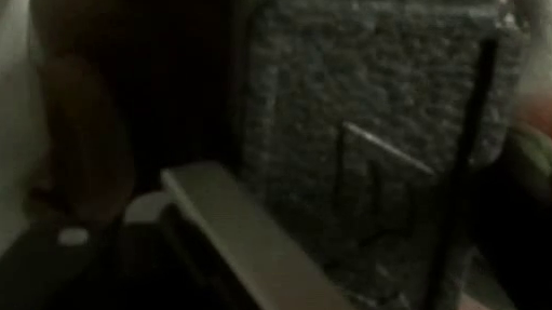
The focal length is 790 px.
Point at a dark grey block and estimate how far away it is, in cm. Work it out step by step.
Location: (354, 35)
Edges: (237, 142), (503, 147)
Apparent size = √((503 - 237)² + (147 - 142)²) = 266 px
Physical size ≈ 4.8 cm
Depth = focal length × physical size / apparent size = 790 × 4.8 / 266 = 14.3 cm
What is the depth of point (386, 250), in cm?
15.5
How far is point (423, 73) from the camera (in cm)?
13.7
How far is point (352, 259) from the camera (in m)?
0.156
